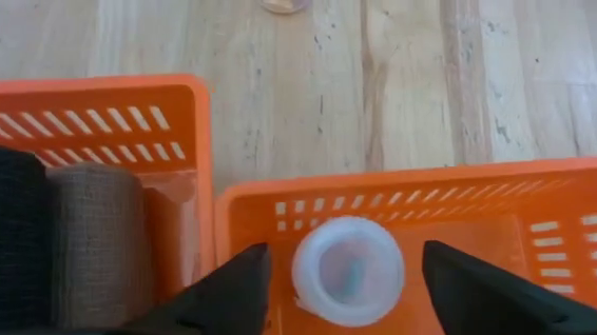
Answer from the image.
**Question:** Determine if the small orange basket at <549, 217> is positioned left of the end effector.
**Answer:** No

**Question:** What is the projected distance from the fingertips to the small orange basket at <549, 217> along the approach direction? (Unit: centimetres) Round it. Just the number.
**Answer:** 4

